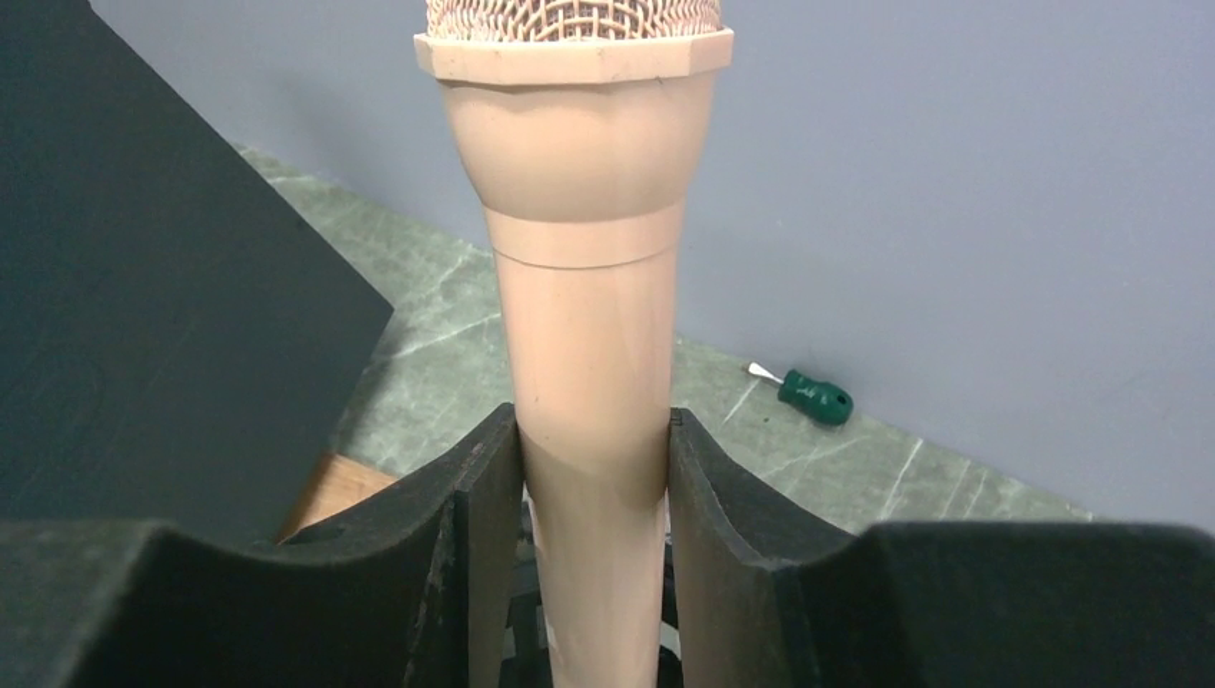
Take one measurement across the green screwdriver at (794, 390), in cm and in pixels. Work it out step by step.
Actual size ≈ 9.1 cm
Edge pixels: (747, 372), (849, 413)
Size in pixels = √((849 − 747)² + (413 − 372)²) = 110 px
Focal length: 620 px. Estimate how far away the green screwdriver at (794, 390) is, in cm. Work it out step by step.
Distance = focal length × actual size / size in pixels = 620 × 9.1 / 110 = 51.3 cm
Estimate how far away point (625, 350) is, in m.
0.11
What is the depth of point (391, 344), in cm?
50.0
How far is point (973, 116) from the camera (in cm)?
30.5
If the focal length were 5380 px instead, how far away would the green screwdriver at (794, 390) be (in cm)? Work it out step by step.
Distance = focal length × actual size / size in pixels = 5380 × 9.1 / 110 = 445.1 cm
